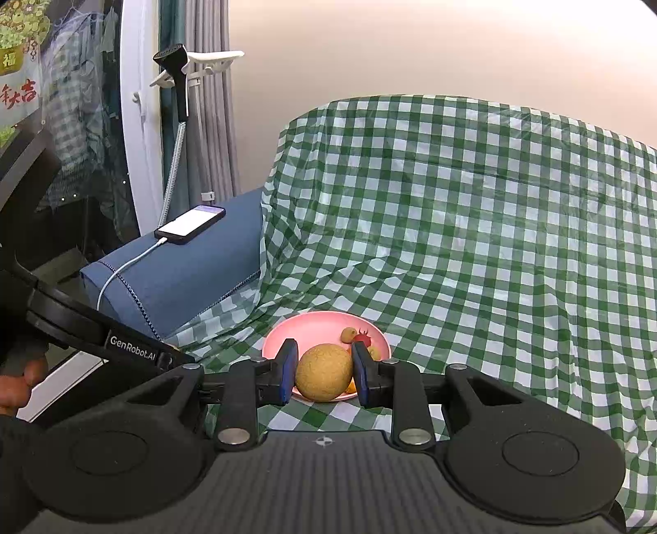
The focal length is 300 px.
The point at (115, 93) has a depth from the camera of 1138 millimetres.
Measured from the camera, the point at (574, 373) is 381 millimetres away.
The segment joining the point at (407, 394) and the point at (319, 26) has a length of 1166 millimetres.
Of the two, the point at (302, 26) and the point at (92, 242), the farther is the point at (92, 242).
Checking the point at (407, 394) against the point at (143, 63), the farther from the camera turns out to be the point at (143, 63).
